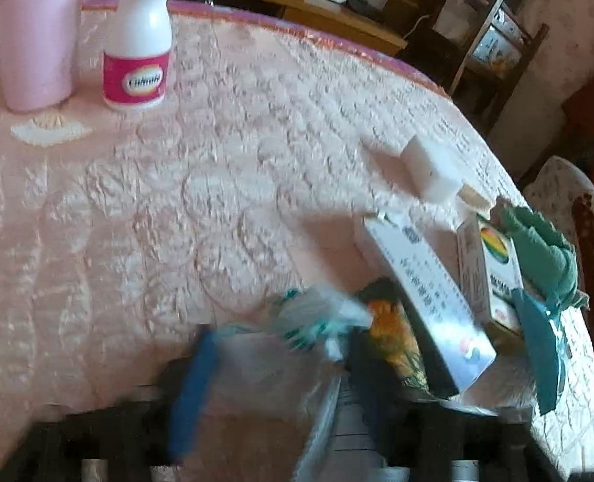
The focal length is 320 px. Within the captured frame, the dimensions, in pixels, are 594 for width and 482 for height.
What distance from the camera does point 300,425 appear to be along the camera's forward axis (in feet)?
0.383

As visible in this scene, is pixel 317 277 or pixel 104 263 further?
pixel 317 277

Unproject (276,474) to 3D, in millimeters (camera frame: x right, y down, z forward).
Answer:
(-7, 93, 105)

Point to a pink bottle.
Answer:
[38,20]

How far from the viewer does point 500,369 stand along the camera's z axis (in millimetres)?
182

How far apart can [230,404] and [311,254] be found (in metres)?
0.094

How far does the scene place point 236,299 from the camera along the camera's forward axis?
5.80 inches

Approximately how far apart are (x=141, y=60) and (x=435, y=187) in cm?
24.2

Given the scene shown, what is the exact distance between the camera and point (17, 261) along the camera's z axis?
0.112 m

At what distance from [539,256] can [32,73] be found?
443 millimetres

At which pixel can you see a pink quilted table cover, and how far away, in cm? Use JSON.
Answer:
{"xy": [75, 240], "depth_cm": 13.2}

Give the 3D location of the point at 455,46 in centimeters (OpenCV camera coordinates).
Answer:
(68.9, -84.1, 108.7)

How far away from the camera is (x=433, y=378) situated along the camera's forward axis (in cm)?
14.4

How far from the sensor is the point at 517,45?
1.015 metres

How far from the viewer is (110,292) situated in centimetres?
12.5

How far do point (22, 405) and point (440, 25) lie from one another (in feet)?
5.714

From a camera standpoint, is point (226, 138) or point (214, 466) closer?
point (214, 466)

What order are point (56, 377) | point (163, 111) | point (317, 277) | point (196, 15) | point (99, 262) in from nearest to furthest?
1. point (56, 377)
2. point (99, 262)
3. point (317, 277)
4. point (163, 111)
5. point (196, 15)

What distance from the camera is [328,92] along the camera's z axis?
329mm
